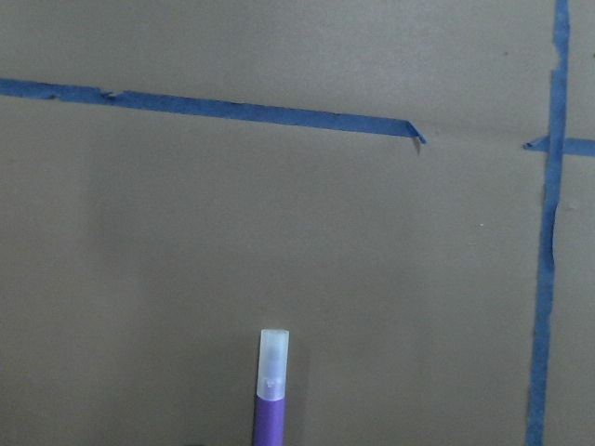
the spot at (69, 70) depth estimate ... 253 mm
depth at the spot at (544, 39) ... 261 mm
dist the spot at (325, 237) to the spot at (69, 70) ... 180 mm
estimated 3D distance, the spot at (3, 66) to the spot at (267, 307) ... 210 mm
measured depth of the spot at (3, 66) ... 252 mm
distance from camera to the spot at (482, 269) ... 253 mm
